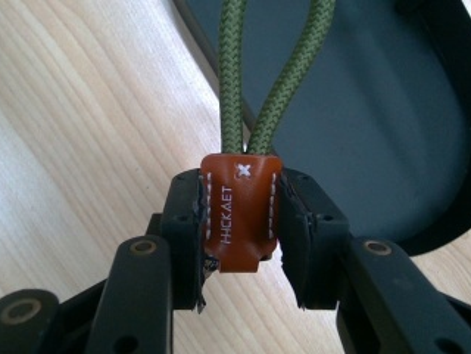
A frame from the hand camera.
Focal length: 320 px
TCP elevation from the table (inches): 4.2
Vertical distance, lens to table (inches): 8.6
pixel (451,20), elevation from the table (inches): 0.8
